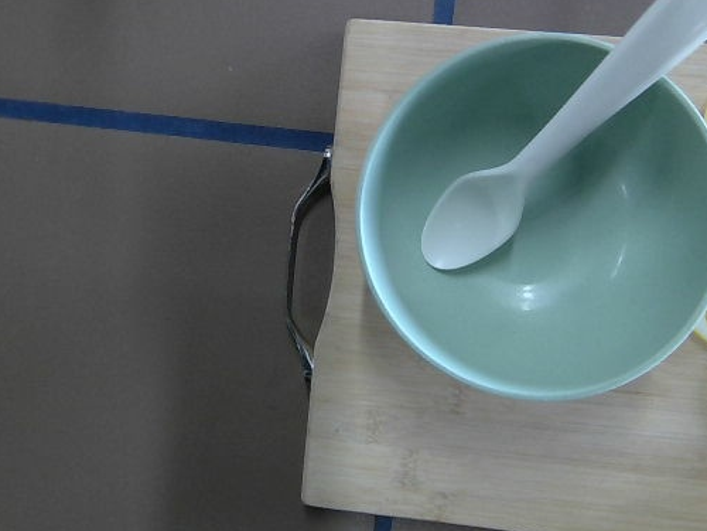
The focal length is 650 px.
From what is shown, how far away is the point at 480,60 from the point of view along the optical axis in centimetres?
24.5

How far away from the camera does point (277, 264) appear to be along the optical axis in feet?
1.113

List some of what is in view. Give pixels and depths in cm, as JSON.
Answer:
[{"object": "green bowl", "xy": [590, 312], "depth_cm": 27.2}, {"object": "wooden board", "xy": [491, 467], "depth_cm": 31.7}]

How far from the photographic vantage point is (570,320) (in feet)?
0.902

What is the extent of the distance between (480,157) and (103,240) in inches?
7.86

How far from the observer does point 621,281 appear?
270 mm

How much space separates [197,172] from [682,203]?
23.0 centimetres

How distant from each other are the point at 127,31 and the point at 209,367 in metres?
0.180

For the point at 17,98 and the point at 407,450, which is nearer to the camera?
the point at 407,450

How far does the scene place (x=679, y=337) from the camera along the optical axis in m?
0.231

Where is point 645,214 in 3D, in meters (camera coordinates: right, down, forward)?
(0.121, -0.021, 0.266)

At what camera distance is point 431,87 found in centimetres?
24.7

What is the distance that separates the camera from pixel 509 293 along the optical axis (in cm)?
29.1

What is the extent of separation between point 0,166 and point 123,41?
0.093 meters

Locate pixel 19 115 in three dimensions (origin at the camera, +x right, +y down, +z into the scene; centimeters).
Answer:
(-17.7, -8.0, 35.0)

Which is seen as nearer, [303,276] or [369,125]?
[369,125]

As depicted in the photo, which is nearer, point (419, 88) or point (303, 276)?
point (419, 88)

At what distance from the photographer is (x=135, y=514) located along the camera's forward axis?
353 millimetres
